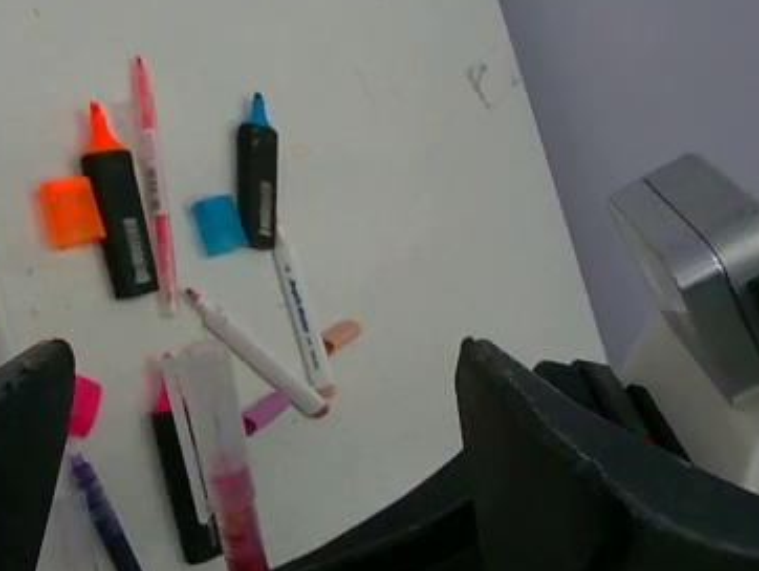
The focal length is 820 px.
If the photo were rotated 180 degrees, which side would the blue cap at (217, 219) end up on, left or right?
right
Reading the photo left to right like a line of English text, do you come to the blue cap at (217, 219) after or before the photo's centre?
before
